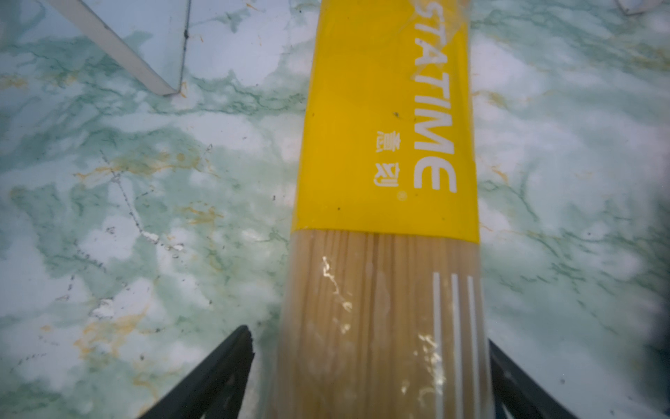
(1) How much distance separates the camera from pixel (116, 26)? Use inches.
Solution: 6.6 in.
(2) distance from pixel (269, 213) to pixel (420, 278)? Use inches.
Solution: 3.1 in.
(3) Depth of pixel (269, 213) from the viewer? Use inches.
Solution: 4.7 in.
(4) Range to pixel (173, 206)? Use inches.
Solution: 4.9 in.
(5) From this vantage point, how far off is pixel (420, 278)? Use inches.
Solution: 3.0 in.
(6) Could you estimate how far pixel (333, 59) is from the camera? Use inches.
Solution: 4.4 in.
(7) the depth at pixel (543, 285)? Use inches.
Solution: 4.0 in.
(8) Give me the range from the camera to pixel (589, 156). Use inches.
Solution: 4.6 in.
